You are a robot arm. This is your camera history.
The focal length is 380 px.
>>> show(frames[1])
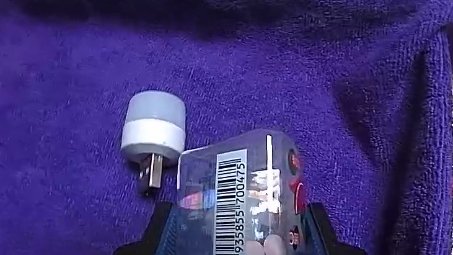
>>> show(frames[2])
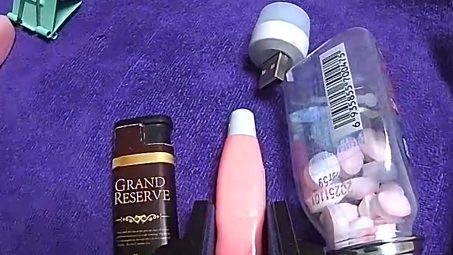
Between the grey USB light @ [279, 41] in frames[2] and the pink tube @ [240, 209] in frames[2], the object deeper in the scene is the grey USB light.
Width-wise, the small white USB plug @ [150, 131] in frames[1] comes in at 23 mm.
